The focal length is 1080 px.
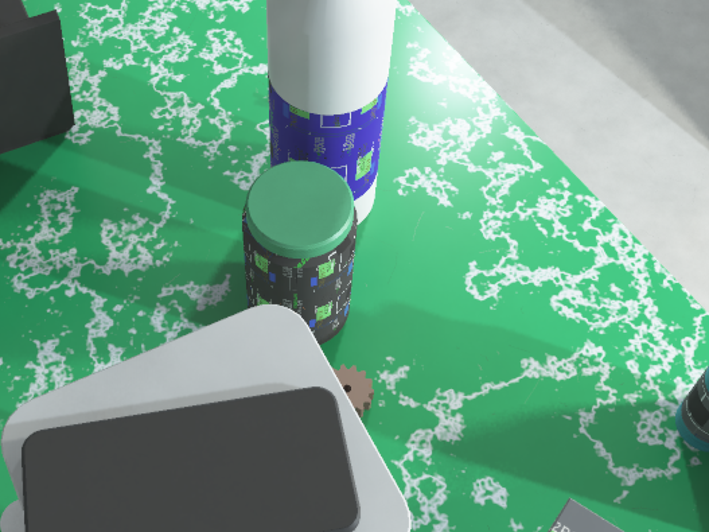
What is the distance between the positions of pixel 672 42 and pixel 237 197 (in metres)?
1.341

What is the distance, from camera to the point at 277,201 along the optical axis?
0.737 metres

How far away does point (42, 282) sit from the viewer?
2.825ft

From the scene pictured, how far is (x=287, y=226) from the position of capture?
72.7 centimetres

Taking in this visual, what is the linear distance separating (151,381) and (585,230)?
481 millimetres

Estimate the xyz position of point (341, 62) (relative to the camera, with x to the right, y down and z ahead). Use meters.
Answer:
(-0.009, -0.135, 0.722)

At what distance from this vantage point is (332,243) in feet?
2.387

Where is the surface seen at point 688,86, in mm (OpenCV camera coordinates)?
(587, -316, 1965)

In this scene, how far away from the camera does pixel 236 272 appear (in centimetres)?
87.5

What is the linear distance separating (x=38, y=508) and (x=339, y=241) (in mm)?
304

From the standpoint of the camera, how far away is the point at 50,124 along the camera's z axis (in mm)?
911

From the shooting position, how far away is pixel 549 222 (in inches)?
36.05

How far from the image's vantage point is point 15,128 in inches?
34.91

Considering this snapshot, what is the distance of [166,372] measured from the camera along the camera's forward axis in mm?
546

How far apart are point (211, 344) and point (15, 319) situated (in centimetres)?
34.7

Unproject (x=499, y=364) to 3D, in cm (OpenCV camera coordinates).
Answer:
(11.1, 7.6, 84.4)

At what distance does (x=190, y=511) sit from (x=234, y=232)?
0.421 metres
